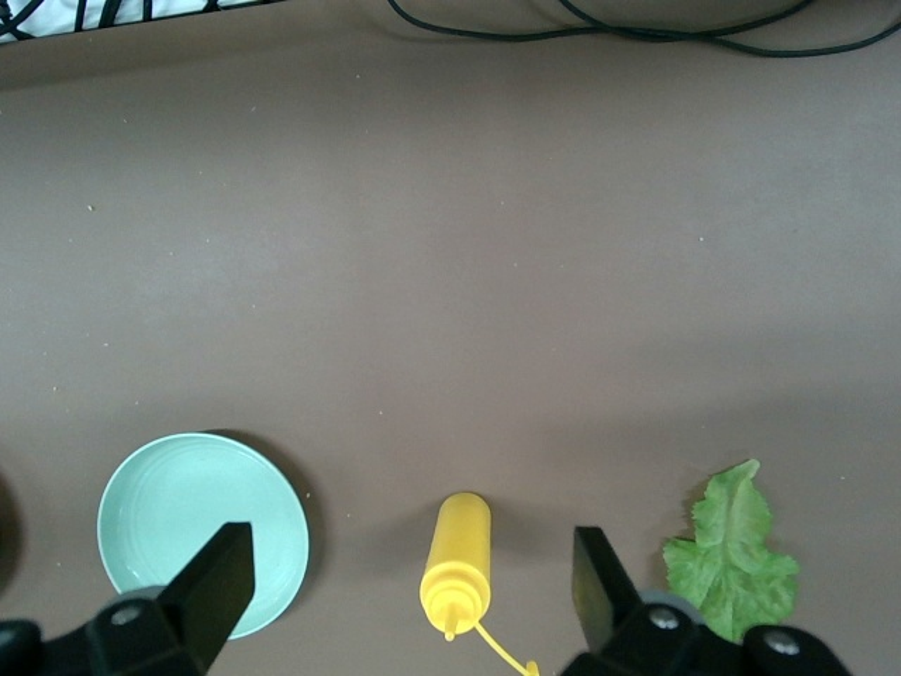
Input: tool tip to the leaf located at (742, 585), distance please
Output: The gap between the jaw tips and the leaf located at (742, 585) is about 44.1 cm.
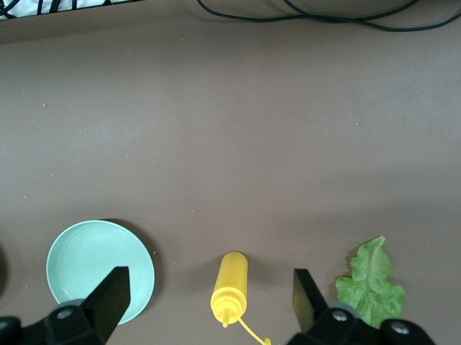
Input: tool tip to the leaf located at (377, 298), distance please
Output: The gap between the jaw tips and the leaf located at (377, 298) is about 43.7 cm.
